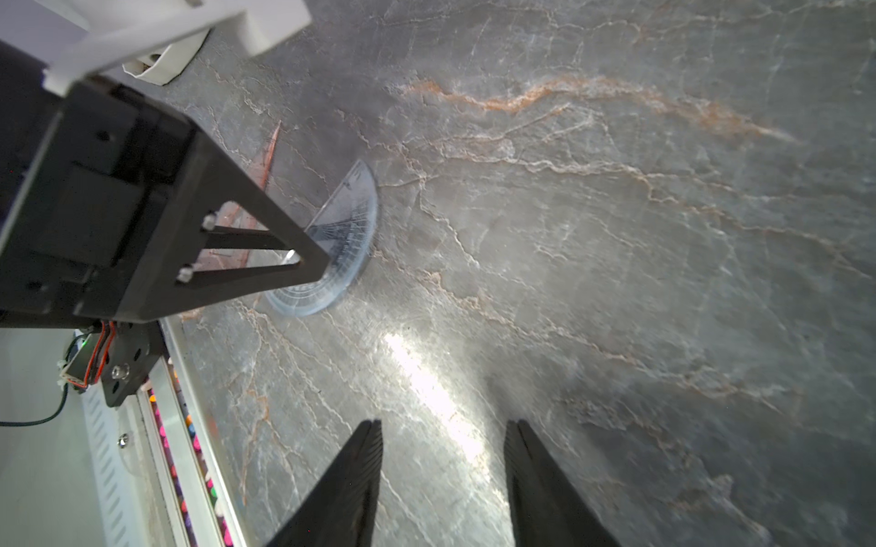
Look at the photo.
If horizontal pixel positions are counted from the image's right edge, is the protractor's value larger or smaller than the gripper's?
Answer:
larger
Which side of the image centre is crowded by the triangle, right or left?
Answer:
left
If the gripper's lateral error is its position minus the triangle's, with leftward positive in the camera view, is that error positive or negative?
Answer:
negative
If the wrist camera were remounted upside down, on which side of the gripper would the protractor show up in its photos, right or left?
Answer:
right
